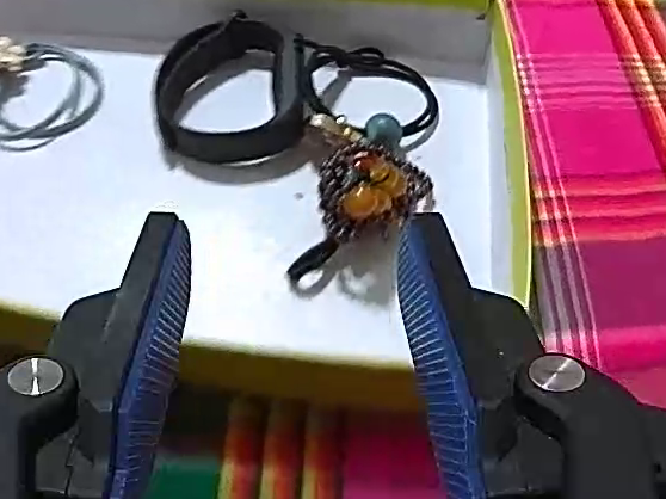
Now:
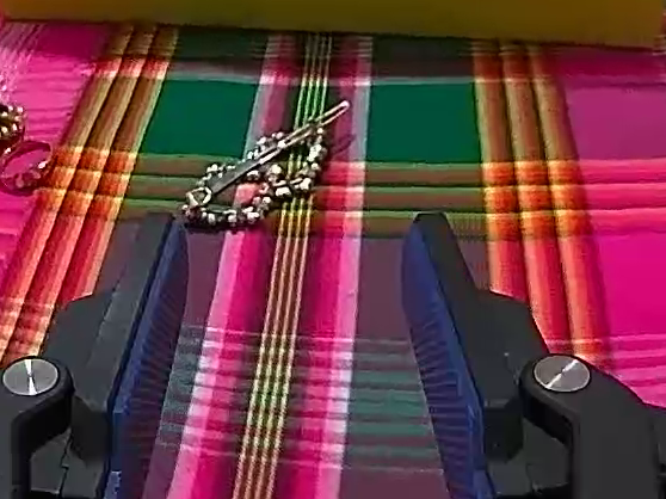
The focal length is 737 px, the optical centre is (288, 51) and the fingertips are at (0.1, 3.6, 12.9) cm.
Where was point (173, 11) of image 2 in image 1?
out of view
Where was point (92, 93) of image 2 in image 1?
out of view
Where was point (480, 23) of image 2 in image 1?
[242, 381]
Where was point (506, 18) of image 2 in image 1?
[275, 383]
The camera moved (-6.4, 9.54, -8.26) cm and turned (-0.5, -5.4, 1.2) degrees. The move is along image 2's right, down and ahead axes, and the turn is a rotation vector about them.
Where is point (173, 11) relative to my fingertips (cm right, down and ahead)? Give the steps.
Match in image 1: out of view, so can't triangulate
Depth ≈ 28.9 cm
Right of the camera = (x - centre x) · depth / focal length = (173 - 288) · 28.9 / 737 = -4.5 cm
Down from the camera = (y - centre y) · depth / focal length = (11 - 51) · 28.9 / 737 = -1.6 cm
Offset = (right, down, depth) - fingertips = (-4.5, -1.6, 28.9) - (0.1, 3.6, 12.9) = (-4.6, -5.2, 16.0) cm
If I closed now, would that point be between the fingertips? no
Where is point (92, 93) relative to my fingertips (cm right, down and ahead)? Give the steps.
Match in image 1: out of view, so can't triangulate
Depth ≈ 27.1 cm
Right of the camera ≈ -7.4 cm
Down from the camera ≈ 1.6 cm
Offset = (right, down, depth) - fingertips = (-7.4, 1.6, 27.1) - (0.1, 3.6, 12.9) = (-7.5, -2.0, 14.2) cm
If I closed now, would that point be between the fingertips? no
